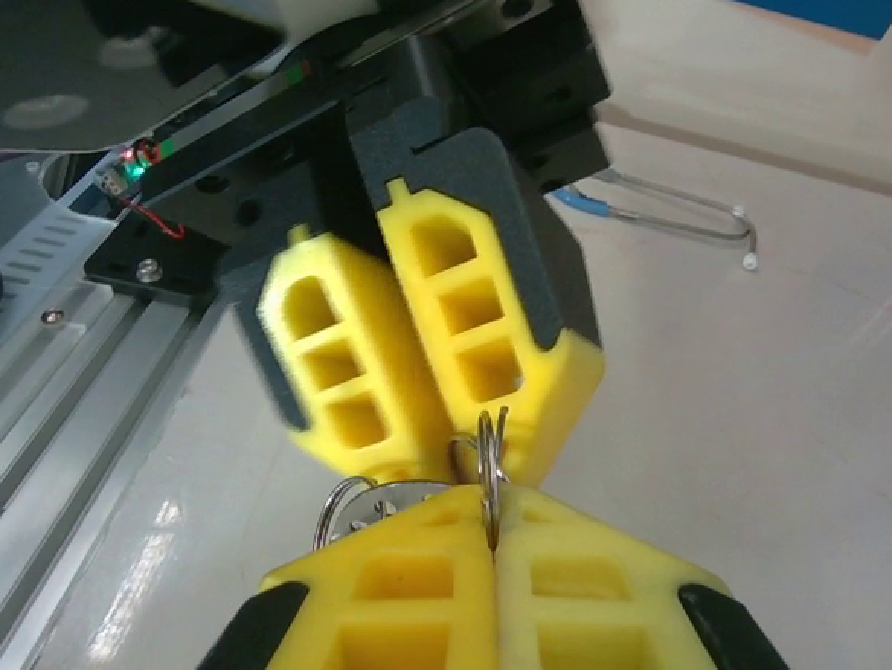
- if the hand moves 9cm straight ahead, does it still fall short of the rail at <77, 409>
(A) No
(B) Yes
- B
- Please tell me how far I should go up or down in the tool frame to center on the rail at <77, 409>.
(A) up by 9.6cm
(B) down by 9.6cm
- B
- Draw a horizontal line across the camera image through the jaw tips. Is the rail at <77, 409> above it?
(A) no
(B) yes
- B
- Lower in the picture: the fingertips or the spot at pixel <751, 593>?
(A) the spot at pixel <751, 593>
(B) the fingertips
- A
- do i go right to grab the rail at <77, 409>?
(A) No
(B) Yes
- A
